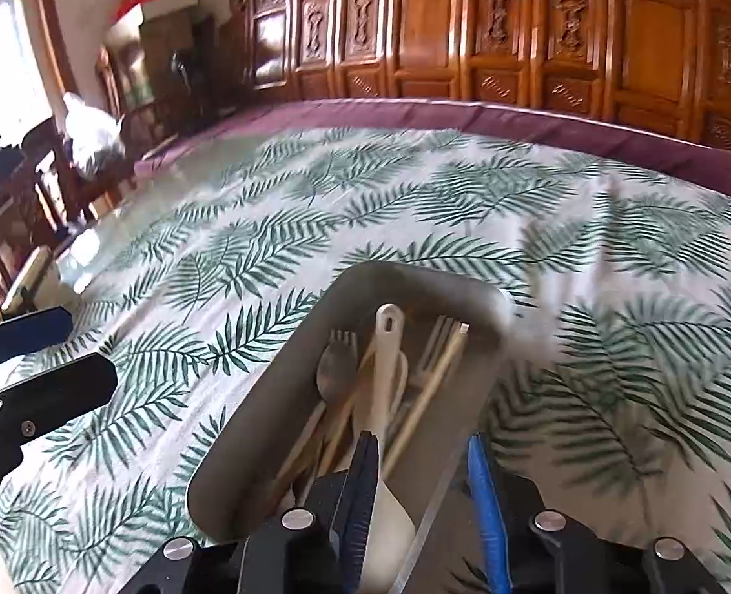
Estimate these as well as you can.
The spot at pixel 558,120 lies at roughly 90.5 cm from the camera.
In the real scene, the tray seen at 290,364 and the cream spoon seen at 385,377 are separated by 5.9 cm, point to point.
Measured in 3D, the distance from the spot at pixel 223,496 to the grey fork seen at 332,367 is 11.3 cm.
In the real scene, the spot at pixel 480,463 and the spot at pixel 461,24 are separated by 130.9 cm, point to point.
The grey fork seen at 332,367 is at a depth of 26.6 cm.
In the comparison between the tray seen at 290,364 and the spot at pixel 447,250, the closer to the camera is the tray seen at 290,364.
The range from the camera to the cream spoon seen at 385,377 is 23.9 cm.
